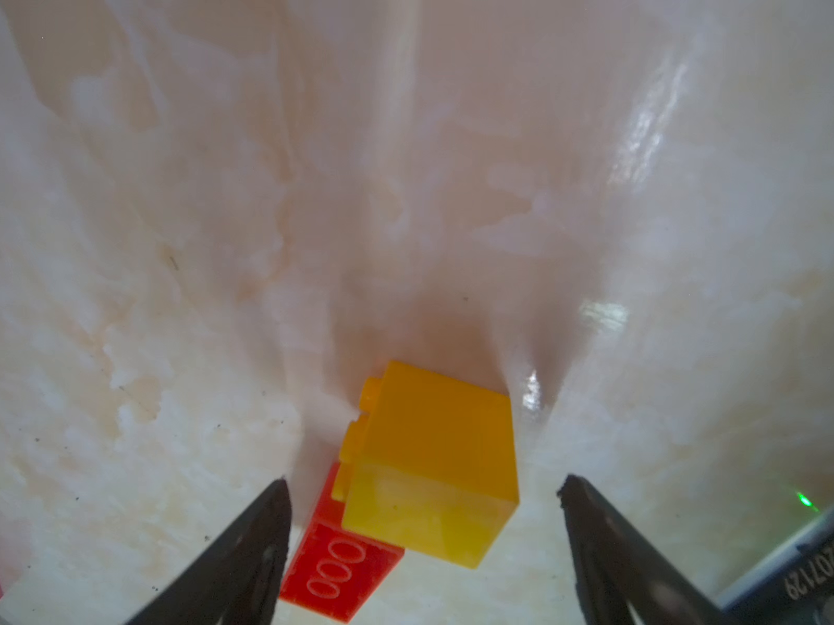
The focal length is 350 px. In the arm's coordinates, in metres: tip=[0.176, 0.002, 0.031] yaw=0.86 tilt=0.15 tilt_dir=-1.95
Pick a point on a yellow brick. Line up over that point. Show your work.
Yellow brick: at (436, 461)
Where the gripper would land: (424, 504)
Error right in the picture ≈ 0.004 m
Error up in the picture ≈ 0.020 m
Picture right, in the arm's axes = (cos(yaw), sin(yaw)) = (cos(0.86), sin(0.86)) = (0.652, 0.758)
Picture up, in the arm's axes = (-sin(yaw), cos(yaw)) = (-0.758, 0.652)
Move = error right × picture right + error up × picture up = 0.004 × (0.652, 0.758) + 0.020 × (-0.758, 0.652) = (-0.013, 0.016) m
New position = tip + move = (0.176, 0.002) + (-0.013, 0.016) = (0.163, 0.018) m
Distance to move = √((-0.013)² + 0.016²) = 0.021 m
Lined up to begin with (within 0.02 m)? 0.021 ≥ 0.02, so no
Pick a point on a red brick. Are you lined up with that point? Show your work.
Red brick: at (339, 564)
Where the gripper would land: (424, 504)
Error right in the picture ≈ -0.031 m
Error up in the picture ≈ -0.044 m
Picture right, in the arm's axes = (cos(yaw), sin(yaw)) = (cos(0.86), sin(0.86)) = (0.652, 0.758)
Picture up, in the arm's axes = (-sin(yaw), cos(yaw)) = (-0.758, 0.652)
Move = error right × picture right + error up × picture up = -0.031 × (0.652, 0.758) + (-0.044) × (-0.758, 0.652) = (0.013, -0.052) m
New position = tip + move = (0.176, 0.002) + (0.013, -0.052) = (0.189, -0.050) m
Distance to move = √(0.013² + (-0.052)²) = 0.054 m
Lined up (within 0.02 m)? 0.054 ≥ 0.02, so no
